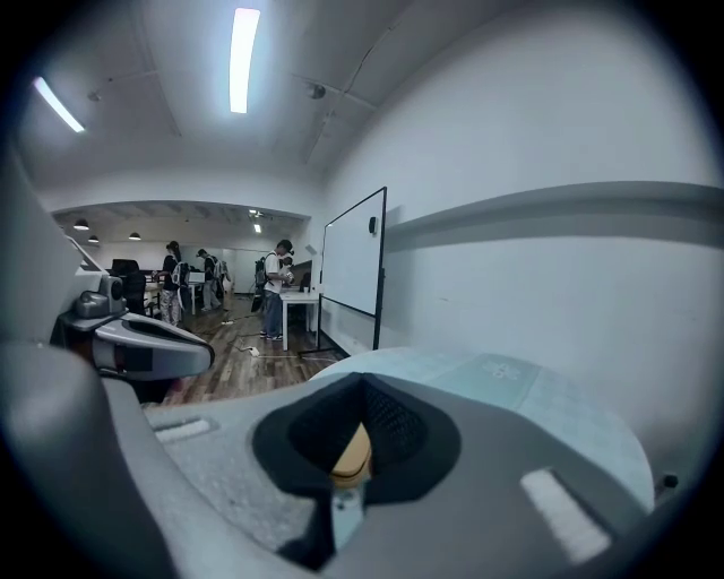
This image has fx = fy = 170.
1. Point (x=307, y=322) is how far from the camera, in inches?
approx. 128.1 inches
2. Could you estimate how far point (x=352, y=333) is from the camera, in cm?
approx. 205.9 centimetres
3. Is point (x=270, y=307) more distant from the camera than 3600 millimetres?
no
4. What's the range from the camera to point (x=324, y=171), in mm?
approx. 2923 millimetres
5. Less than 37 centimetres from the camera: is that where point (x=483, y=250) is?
no
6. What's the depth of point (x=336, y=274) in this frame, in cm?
approx. 175.1 centimetres
